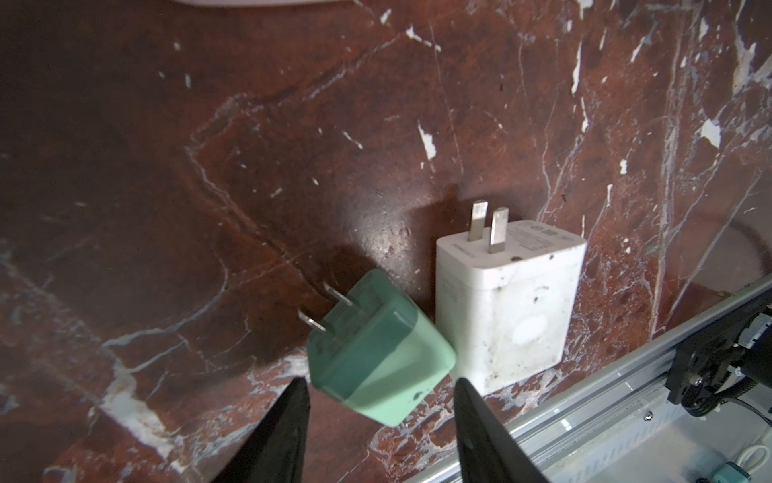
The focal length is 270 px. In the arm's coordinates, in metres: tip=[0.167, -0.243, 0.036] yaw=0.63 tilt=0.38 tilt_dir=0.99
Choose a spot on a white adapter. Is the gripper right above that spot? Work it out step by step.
White adapter: at (505, 304)
Going straight down, the gripper lands at: (380, 393)
Error right in the image ≈ 0.047 m
Error up in the image ≈ 0.027 m
Image right, in the arm's axes = (cos(yaw), sin(yaw)) = (cos(0.63), sin(0.63)) = (0.808, 0.589)
Image up, in the arm's axes = (-sin(yaw), cos(yaw)) = (-0.589, 0.808)
Move = error right · image right + error up · image up = 0.047 · (0.808, 0.589) + 0.027 · (-0.589, 0.808) = (0.022, 0.049) m
New position = tip + move = (0.167, -0.243) + (0.022, 0.049) = (0.189, -0.194) m
Distance to move = √(0.022² + 0.049²) = 0.054 m
Lined up (within 0.02 m)? 0.054 ≥ 0.02, so no
